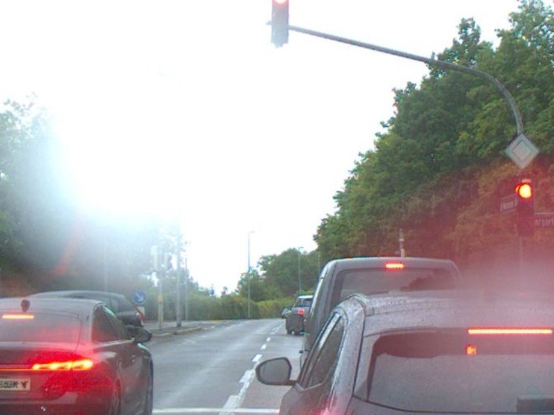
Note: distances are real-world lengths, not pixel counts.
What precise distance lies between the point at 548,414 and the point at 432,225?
66.9 meters

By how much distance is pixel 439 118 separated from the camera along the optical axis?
66.6 m

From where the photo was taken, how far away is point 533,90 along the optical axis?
60.0 meters

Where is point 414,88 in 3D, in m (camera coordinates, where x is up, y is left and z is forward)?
(5.98, -7.30, 70.10)

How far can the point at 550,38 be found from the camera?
6176cm

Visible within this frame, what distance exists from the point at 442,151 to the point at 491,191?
6.13m

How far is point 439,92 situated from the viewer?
69412 mm

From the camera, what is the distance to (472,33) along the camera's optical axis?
227 ft

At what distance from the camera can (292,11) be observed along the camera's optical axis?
20.1 meters

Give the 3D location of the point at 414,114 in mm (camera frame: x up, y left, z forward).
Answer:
(4588, -7096, 68280)

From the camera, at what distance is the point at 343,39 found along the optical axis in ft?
67.1

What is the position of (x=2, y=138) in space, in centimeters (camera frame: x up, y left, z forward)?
(353, 1497, 7375)

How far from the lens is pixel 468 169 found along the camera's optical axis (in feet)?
212

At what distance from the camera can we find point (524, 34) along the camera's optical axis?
61.8 metres
